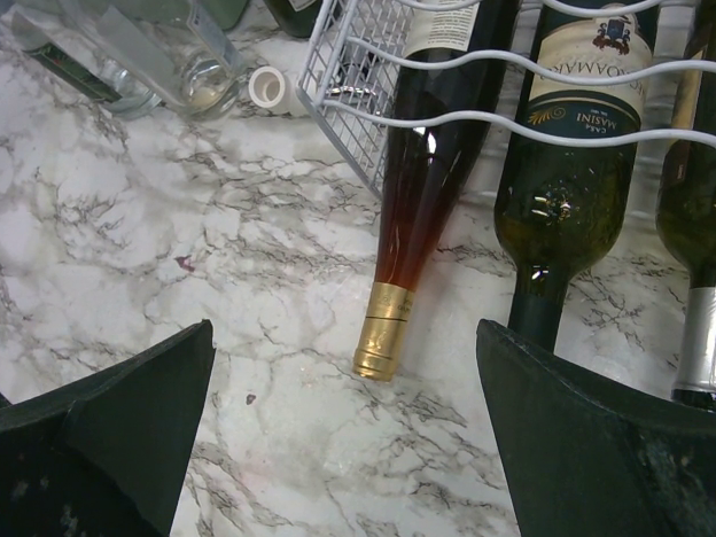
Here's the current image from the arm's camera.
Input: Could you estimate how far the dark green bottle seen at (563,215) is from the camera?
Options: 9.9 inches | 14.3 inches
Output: 9.9 inches
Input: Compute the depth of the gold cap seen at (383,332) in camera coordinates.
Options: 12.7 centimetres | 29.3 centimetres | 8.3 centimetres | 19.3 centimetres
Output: 29.3 centimetres
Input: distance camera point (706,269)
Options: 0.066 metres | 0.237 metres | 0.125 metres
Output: 0.237 metres
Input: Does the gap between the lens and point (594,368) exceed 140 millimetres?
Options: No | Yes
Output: Yes
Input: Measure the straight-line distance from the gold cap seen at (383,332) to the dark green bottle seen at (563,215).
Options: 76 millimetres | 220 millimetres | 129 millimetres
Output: 129 millimetres
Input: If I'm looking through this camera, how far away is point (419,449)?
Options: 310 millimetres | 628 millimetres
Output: 310 millimetres
